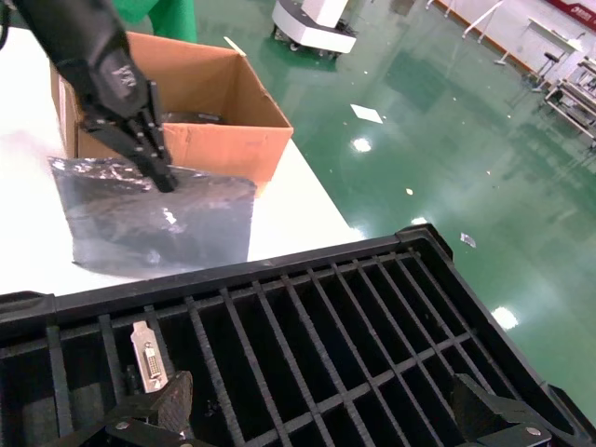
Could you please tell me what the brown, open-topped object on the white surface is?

It is an open cardboard box.

Range to the bag at column 159, row 224, in inches? Format: JSON

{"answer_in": 17.8}

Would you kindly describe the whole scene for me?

In the foreground is a black crate divided into narrow slots, with a part that has a metal bracket and a pale connector standing in one of them. Behind it, a dark robotic gripper is at a shiny grey plastic bag on a white surface, next to an open cardboard box. The glossy green floor beyond has a few small scraps on it, with a white wheeled base and some other furniture in the background.

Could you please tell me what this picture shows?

A dark robotic gripper reaches in over a white surface beside a black slotted crate, in a room with a shiny green floor.

